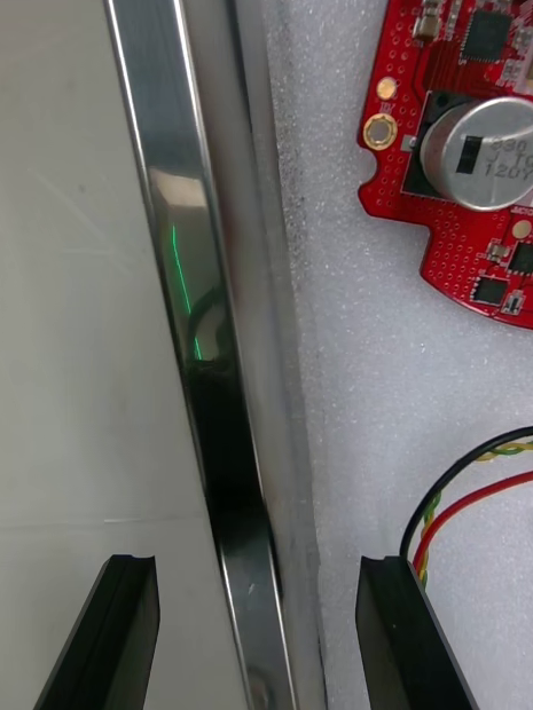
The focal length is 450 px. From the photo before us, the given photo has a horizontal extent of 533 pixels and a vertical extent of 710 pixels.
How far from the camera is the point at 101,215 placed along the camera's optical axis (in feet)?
0.337

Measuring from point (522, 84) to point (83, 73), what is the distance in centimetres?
8.5

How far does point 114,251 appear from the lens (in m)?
0.105

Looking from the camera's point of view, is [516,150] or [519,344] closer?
[516,150]

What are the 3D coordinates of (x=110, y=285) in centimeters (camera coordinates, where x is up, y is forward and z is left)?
(1.7, 10.8, 3.8)

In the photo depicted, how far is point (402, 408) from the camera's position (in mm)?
107

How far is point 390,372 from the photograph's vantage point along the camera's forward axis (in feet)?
0.341

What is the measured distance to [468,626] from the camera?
125mm

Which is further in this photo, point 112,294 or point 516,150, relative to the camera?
point 112,294

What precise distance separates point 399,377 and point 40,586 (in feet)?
0.421

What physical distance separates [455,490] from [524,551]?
0.085 feet

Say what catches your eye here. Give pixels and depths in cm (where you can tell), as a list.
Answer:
- metal tray (213, 329)
- circuit board (454, 253): 9.1 cm

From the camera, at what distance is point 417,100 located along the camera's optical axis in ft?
0.261

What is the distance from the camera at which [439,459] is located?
0.110m

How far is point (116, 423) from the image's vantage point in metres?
0.120

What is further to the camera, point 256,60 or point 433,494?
point 433,494

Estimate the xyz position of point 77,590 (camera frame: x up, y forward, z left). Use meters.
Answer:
(-0.074, 0.141, 0.059)

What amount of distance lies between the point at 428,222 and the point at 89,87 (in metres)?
0.076
